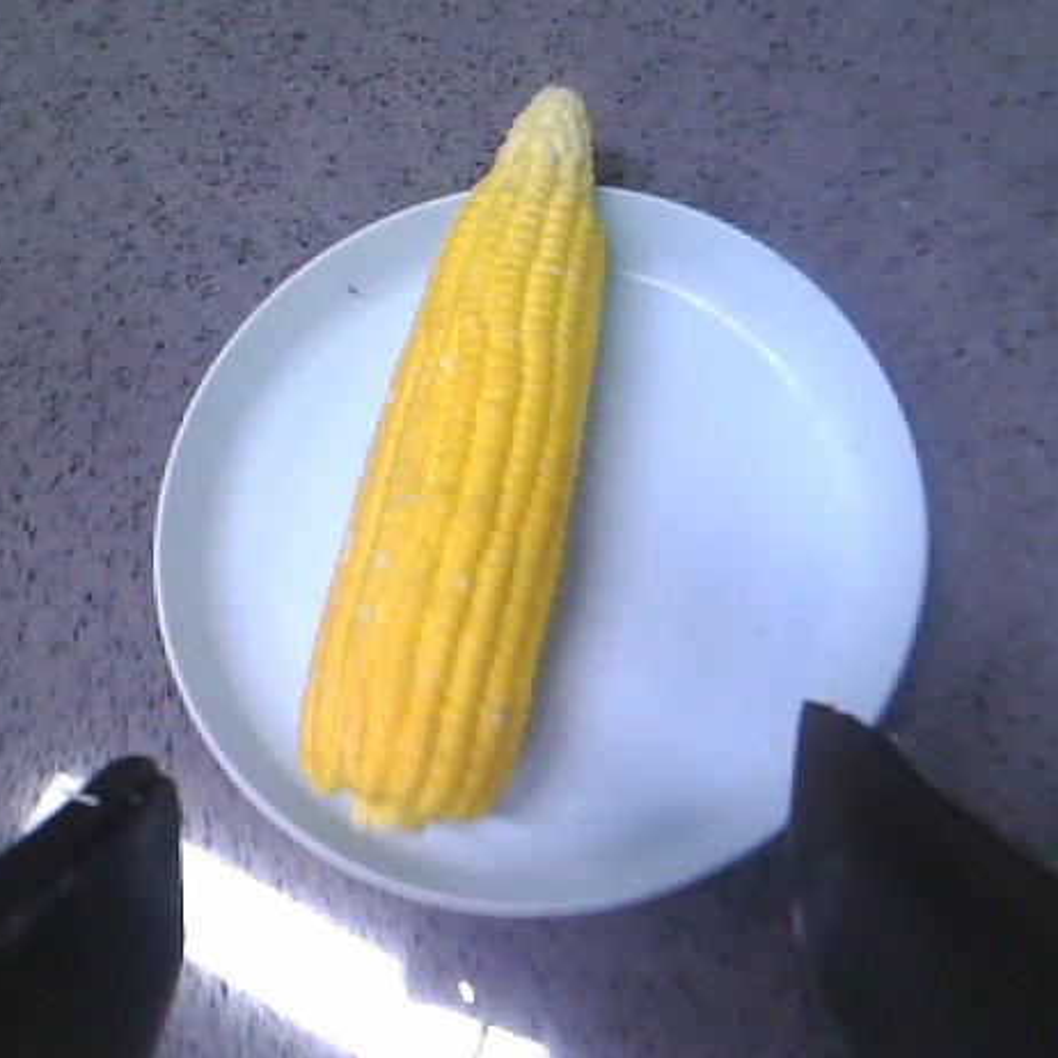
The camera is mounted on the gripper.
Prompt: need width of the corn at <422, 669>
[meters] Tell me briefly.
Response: About 0.046m, judging by the image.

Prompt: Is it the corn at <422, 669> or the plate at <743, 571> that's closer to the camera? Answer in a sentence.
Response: The corn is the nearer one.

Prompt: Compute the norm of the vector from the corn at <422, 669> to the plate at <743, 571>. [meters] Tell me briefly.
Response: Estimated: 0.092m.

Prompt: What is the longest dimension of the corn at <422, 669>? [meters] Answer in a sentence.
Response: It comes to about 0.182m.

